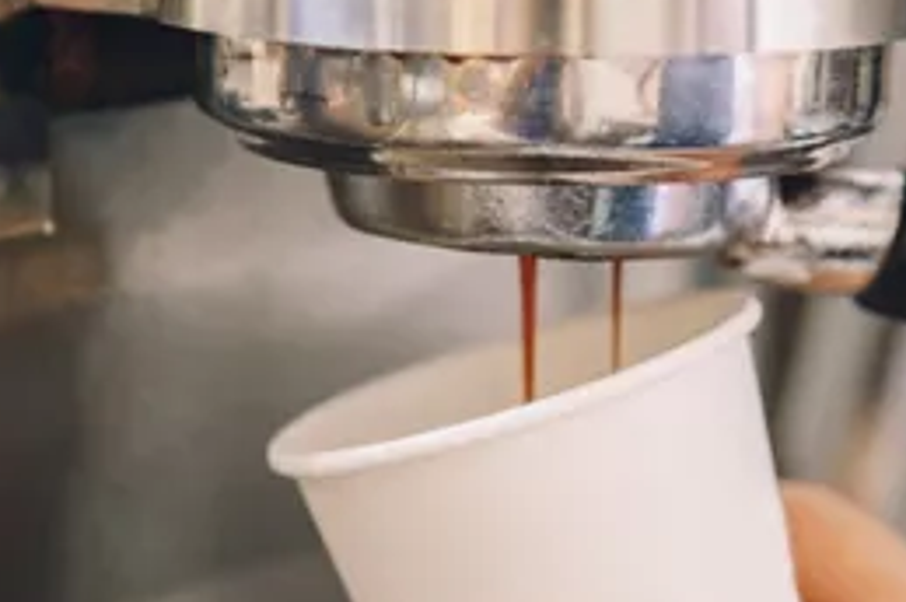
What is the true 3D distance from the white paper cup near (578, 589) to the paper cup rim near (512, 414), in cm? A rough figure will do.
3

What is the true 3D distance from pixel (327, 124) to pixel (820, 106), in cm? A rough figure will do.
7

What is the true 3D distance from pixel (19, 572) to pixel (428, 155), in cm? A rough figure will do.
16

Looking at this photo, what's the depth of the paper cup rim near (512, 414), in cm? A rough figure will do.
54

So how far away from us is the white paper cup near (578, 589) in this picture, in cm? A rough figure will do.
55

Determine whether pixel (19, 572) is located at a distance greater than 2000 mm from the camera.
no

